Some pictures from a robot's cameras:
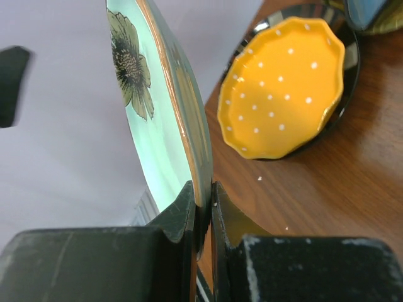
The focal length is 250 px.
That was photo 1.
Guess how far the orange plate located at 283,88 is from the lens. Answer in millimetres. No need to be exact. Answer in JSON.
{"result_mm": 331}
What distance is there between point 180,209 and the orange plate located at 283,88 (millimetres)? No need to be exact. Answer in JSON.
{"result_mm": 283}
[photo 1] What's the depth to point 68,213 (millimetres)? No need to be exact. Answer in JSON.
{"result_mm": 604}
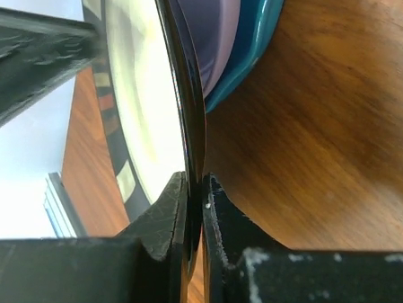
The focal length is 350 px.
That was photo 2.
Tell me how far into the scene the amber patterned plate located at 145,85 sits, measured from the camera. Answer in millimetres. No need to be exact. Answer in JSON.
{"result_mm": 214}
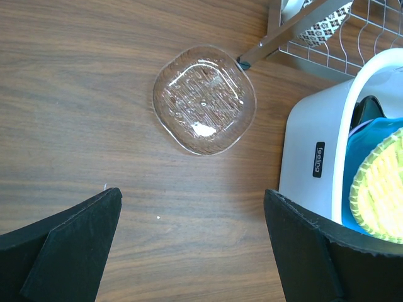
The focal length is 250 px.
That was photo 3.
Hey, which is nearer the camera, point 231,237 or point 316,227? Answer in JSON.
{"result": "point 316,227"}
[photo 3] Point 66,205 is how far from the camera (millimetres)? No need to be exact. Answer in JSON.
{"result_mm": 303}
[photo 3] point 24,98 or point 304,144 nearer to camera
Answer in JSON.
{"result": "point 24,98"}
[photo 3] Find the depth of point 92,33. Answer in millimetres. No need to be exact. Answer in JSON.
{"result_mm": 309}
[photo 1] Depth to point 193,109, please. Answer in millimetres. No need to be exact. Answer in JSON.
{"result_mm": 116}
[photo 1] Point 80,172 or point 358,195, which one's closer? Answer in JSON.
{"result": "point 358,195"}
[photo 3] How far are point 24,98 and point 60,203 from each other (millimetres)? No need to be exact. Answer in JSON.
{"result_mm": 131}
